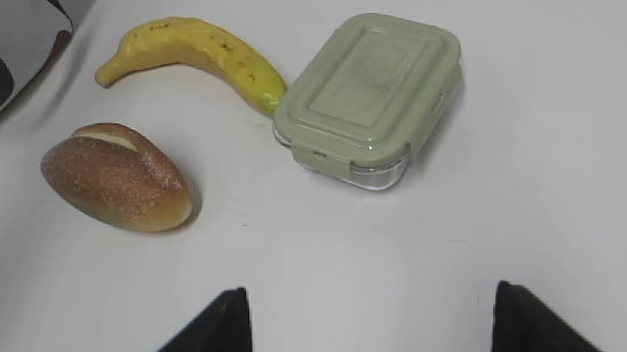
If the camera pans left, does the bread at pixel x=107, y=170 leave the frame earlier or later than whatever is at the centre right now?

later

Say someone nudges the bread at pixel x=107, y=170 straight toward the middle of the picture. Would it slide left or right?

right

